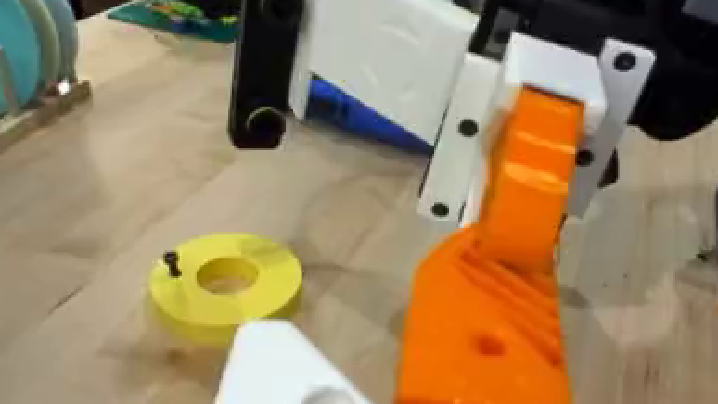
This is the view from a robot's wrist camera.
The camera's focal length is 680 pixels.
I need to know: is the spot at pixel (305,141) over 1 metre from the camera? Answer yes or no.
no

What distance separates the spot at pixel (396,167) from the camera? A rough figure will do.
0.57 metres

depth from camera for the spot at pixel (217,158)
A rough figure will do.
0.57 metres

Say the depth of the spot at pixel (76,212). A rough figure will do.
0.49 metres

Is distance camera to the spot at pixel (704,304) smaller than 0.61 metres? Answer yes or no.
yes

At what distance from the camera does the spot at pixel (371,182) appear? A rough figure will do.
0.55 metres

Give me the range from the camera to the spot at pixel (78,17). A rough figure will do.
2.34 metres

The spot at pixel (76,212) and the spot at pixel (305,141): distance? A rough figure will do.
0.19 metres

